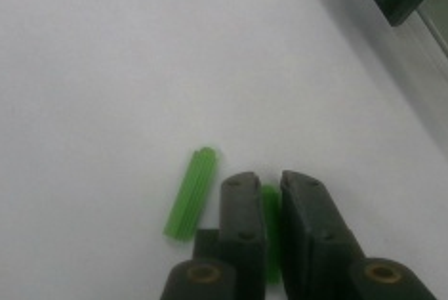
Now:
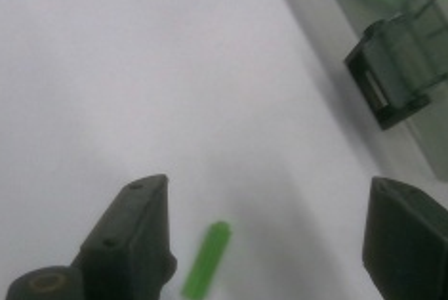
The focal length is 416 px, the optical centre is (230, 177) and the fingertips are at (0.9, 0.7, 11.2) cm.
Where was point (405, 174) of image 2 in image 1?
[423, 81]
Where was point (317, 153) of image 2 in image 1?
[315, 63]
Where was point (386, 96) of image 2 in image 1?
out of view
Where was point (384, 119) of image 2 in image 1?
[392, 10]
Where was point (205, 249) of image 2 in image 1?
[188, 180]
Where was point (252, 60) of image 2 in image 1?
out of view
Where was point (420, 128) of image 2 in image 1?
[436, 21]
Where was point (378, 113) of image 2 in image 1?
[385, 5]
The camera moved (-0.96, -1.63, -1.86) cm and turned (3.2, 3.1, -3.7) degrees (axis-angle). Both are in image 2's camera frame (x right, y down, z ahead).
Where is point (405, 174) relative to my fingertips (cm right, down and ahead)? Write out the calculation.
Same point in image 1: (423, 81)
Lens distortion: small
With the camera's turn undone = (423, 81) rotated by (-3.2, -3.1, 3.7) degrees = (399, 119)
Disparity in y = 119 − 174 = -55 px
Pixels from centre = 119 − 177 = -58 px
Depth = (focal length × move down − pixels from centre × move ahead) ÷ disparity = (416 × (-1.63) − (-58) × (-1.86)) ÷ (-55) = (-678.08 − 107.88) ÷ (-55) = -785.96 ÷ (-55) = 14.3 cm
Right of the camera = (x − centre x) × depth ÷ focal length = (405 − 230) × 14.3 ÷ 416 = 6.0 cm
Down from the camera = (y − centre y) × depth ÷ focal length = (174 − 177) × 14.3 ÷ 416 = -0.1 cm
From the fingertips = (right, down, depth) − fingertips = (6.0, -0.1, 14.3) − (0.9, 0.7, 11.2) = (5.1, -0.8, 3.1) cm
Between the fingers? no
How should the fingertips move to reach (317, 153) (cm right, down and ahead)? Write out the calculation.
Same point in image 1: (315, 63)
Lens distortion: small
With the camera's turn undone = (315, 63) rotated by (-3.2, -3.1, 3.7) degrees = (297, 93)
Disparity in y = 93 − 153 = -60 px
Pixels from centre = 93 − 177 = -84 px
Depth = (focal length × move down − pixels from centre × move ahead) ÷ disparity = (416 × (-1.63) − (-84) × (-1.86)) ÷ (-60) = (-678.08 − 156.24) ÷ (-60) = -834.32 ÷ (-60) = 13.9 cm
Right of the camera = (x − centre x) × depth ÷ focal length = (317 − 230) × 13.9 ÷ 416 = 2.9 cm
Down from the camera = (y − centre y) × depth ÷ focal length = (153 − 177) × 13.9 ÷ 416 = -0.8 cm
From the fingertips = (right, down, depth) − fingertips = (2.9, -0.8, 13.9) − (0.9, 0.7, 11.2) = (2.0, -1.5, 2.7) cm
Between the fingers? no
